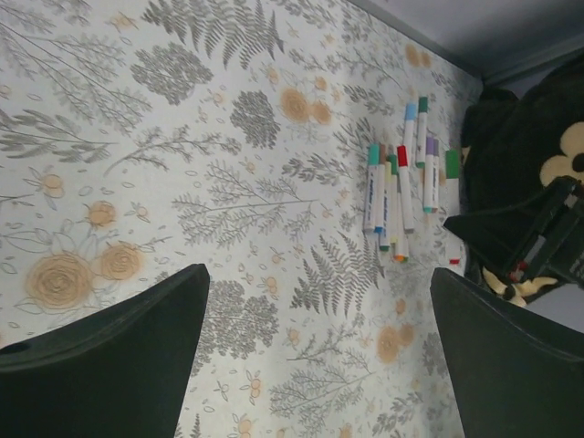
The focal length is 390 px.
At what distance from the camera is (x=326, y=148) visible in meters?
0.469

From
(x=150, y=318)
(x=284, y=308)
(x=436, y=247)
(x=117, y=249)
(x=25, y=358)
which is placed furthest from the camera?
(x=436, y=247)

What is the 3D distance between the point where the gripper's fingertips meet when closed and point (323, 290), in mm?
293

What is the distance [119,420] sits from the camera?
0.088 m

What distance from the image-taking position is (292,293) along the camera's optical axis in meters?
0.409

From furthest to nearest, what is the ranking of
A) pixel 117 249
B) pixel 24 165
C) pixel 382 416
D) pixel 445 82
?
pixel 445 82 → pixel 382 416 → pixel 117 249 → pixel 24 165

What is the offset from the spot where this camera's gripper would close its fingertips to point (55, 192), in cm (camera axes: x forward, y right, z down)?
(14.6, -18.0, -3.9)

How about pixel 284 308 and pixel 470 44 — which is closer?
pixel 284 308

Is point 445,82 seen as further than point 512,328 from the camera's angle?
Yes

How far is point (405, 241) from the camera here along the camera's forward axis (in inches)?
20.55

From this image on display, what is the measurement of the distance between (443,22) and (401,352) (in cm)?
53.5

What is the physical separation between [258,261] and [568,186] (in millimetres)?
284

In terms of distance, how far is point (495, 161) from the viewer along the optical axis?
0.592 meters

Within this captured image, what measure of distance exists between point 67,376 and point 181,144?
30.7cm

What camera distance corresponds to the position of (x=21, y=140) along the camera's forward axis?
0.941 ft

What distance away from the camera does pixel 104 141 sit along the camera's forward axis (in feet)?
1.049

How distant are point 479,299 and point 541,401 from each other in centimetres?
3.5

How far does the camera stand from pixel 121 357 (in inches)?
3.51

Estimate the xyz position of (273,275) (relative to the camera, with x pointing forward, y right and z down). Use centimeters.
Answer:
(39.7, -1.8, 5.6)

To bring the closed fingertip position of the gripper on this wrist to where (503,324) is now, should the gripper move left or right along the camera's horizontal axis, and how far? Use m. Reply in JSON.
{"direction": "right", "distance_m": 0.038}

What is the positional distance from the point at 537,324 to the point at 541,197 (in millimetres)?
291

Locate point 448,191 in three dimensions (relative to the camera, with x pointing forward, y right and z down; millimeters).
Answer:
(631, 260, -46)

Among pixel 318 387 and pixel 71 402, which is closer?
pixel 71 402

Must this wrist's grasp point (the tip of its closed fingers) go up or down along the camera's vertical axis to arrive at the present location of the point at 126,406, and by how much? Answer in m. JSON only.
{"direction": "down", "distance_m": 0.022}

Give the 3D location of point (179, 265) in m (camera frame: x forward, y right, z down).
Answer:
(0.341, -0.094, 0.039)

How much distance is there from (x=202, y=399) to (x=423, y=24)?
638 mm

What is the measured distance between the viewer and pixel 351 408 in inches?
17.15
